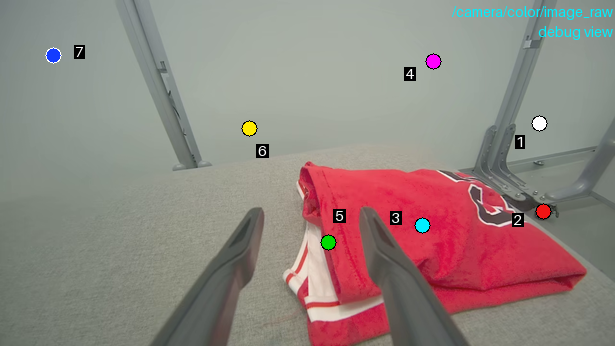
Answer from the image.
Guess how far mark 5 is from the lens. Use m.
0.162 m
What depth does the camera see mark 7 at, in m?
0.501 m
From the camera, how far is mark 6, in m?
0.670 m
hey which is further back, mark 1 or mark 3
mark 1
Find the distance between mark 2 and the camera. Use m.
0.704 m
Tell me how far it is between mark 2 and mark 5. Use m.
0.900 m
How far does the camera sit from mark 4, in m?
0.646 m
